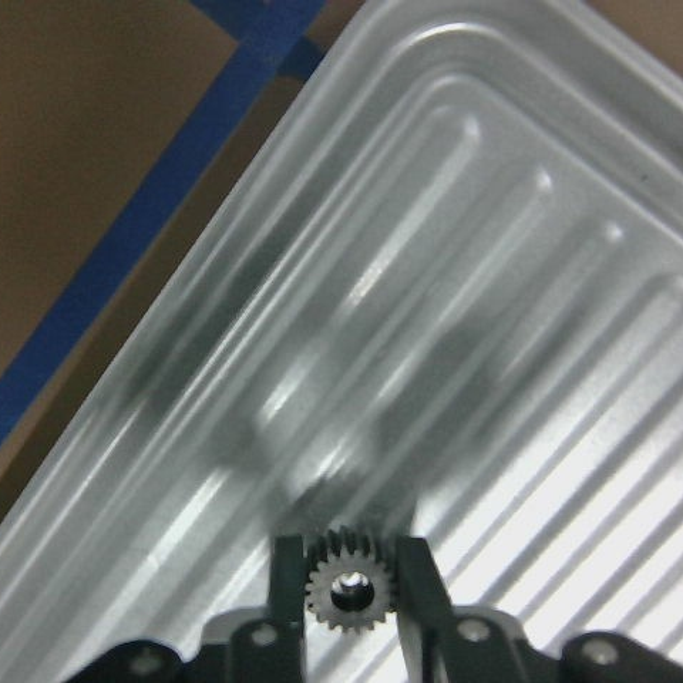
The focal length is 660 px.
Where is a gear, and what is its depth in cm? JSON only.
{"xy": [349, 579], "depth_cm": 15.5}
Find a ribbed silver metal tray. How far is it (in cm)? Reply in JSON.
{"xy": [457, 319], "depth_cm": 14.8}
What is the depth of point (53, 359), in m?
0.159
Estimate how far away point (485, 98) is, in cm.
14.0
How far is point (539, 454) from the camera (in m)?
0.151
